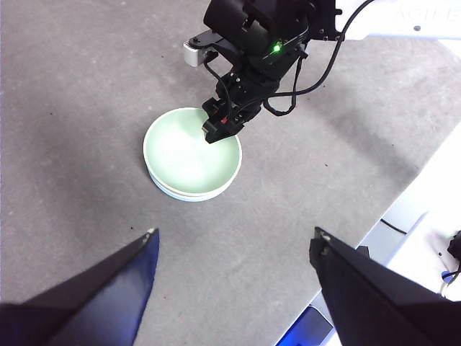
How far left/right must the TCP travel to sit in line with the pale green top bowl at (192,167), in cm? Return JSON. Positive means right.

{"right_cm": -7.1}

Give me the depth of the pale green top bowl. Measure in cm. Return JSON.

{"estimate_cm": 53.9}

